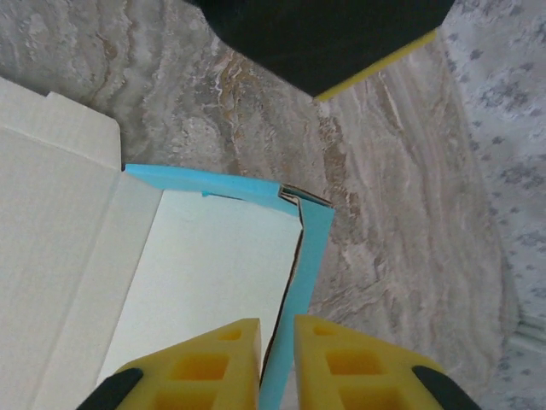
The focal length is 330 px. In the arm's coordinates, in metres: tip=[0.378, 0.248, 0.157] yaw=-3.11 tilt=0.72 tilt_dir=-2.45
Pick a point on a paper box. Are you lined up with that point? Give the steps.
Paper box: pixel (125, 264)
Where the gripper would land, going straight down: (193, 283)
Gap right in the image ≈ -0.016 m
Gap up in the image ≈ 0.000 m
Image right, in the arm's axes = (cos(yaw), sin(yaw)) = (cos(-3.11), sin(-3.11)) = (-1.000, -0.032)
Image up, in the arm's axes = (-sin(yaw), cos(yaw)) = (0.032, -1.000)
Move = gap right × image right + gap up × image up = -0.016 × (-1.000, -0.032) + 0.000 × (0.032, -1.000) = (0.016, 0.001) m
Goal = tip + move = (0.378, 0.248) + (0.016, 0.001) = (0.394, 0.249) m
Distance to move = √(0.016² + 0.001²) = 0.016 m
Lined up (within 0.02 m)? 0.016 < 0.02, so yes
